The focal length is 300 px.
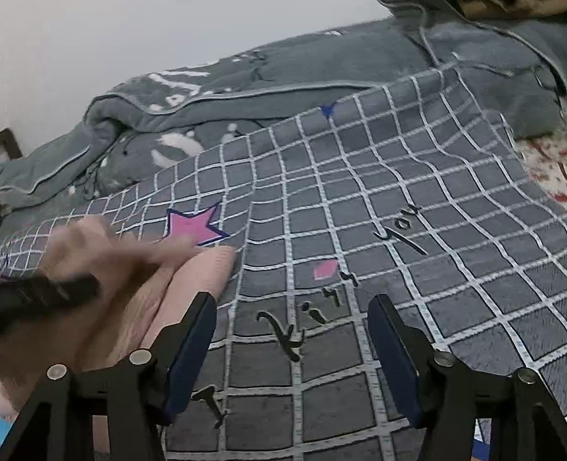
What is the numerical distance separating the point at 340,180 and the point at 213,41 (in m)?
0.65

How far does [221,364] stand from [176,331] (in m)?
0.10

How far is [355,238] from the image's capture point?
26.1 cm

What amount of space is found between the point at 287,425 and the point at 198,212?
0.31 meters

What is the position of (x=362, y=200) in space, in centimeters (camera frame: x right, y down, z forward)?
(8.1, -3.0, 30.2)

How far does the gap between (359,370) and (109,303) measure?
0.541 ft

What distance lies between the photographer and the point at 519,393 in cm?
5.2

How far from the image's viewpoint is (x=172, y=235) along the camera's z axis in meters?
0.37

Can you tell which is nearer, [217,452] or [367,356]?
[217,452]

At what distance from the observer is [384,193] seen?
0.30 m

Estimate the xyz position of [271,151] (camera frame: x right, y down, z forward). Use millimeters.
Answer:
(-18, -112, 420)

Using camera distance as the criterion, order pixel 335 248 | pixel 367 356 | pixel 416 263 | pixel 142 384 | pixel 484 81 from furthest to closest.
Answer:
pixel 484 81 > pixel 335 248 > pixel 416 263 > pixel 367 356 > pixel 142 384

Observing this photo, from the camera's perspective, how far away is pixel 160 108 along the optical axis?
0.50m

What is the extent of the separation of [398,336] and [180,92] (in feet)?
2.03

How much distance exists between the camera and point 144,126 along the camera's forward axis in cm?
48.8

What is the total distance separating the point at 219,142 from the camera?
46.5 cm

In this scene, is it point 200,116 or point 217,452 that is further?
point 200,116

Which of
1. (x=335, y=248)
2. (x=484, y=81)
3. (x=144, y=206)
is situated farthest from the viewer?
(x=144, y=206)

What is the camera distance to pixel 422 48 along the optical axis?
14.95 inches

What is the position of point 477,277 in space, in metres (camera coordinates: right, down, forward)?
(0.134, 0.033, 0.177)

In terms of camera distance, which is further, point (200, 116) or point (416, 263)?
point (200, 116)

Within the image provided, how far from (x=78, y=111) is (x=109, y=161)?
0.62 m

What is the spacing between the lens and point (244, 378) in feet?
0.53
